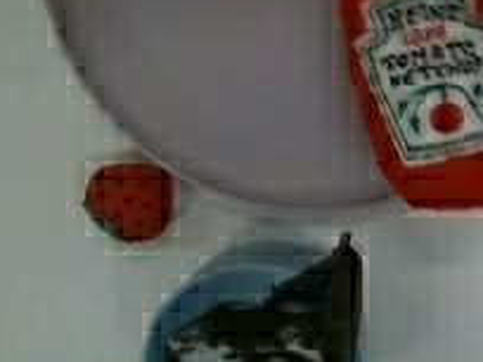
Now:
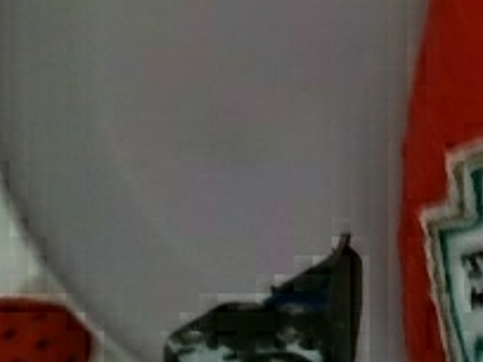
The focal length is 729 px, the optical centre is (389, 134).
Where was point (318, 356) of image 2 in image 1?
on the gripper
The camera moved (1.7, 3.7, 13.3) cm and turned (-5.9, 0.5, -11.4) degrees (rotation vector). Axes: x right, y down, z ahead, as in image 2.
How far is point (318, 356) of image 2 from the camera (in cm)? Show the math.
In image 1: it moves with the camera, so can't triangulate
Depth by eye ≈ 10.8 cm
